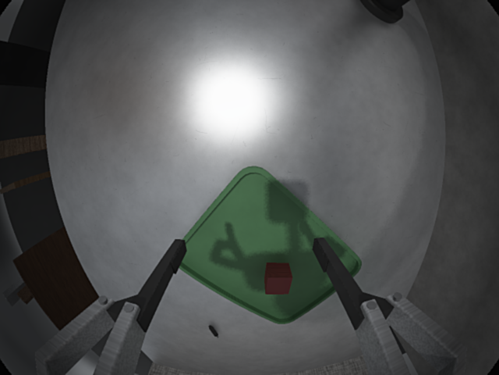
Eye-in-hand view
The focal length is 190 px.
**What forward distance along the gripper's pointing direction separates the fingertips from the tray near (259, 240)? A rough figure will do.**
approx. 13 cm

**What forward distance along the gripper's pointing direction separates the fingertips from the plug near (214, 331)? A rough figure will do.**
approx. 12 cm

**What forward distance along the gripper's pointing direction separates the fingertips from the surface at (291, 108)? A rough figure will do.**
approx. 14 cm

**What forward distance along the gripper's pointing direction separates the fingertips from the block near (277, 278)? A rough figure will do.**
approx. 9 cm

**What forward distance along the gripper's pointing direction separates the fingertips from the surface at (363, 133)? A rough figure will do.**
approx. 13 cm

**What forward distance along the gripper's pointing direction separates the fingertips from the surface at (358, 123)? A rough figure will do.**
approx. 13 cm

